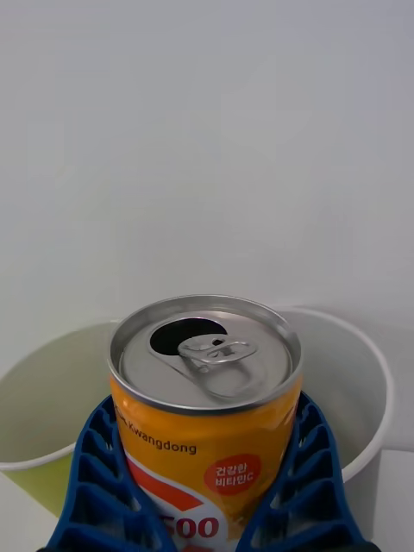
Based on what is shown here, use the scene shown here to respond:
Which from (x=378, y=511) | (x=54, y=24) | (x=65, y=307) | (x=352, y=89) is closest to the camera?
(x=352, y=89)

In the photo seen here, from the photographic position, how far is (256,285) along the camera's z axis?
1.212 feet

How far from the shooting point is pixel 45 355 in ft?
1.369

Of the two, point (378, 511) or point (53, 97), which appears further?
point (378, 511)

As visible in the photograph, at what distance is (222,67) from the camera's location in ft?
0.924

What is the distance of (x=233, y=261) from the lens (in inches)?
14.25

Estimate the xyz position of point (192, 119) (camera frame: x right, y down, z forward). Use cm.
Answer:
(-1.0, -14.5, 30.7)

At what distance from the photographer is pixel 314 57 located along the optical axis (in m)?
0.259

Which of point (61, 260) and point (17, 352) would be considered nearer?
point (61, 260)

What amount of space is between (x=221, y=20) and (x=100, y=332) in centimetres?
35.8

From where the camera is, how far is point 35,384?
0.396 m

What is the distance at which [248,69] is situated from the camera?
0.908 ft

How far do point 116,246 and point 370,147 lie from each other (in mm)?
275

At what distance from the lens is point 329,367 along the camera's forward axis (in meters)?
0.349

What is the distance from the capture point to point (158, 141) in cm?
32.4

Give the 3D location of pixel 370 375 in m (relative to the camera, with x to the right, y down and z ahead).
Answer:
(0.144, 0.084, 0.290)

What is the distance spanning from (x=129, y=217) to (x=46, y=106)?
0.137 m

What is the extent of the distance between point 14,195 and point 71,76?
0.517 feet

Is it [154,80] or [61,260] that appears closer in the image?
[154,80]

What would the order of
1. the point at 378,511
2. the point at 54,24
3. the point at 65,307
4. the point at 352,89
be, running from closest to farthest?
the point at 352,89, the point at 54,24, the point at 378,511, the point at 65,307

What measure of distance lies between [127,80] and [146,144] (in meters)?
0.057

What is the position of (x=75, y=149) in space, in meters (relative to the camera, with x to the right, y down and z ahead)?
(-0.133, -0.134, 0.351)

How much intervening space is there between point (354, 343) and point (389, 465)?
0.737ft
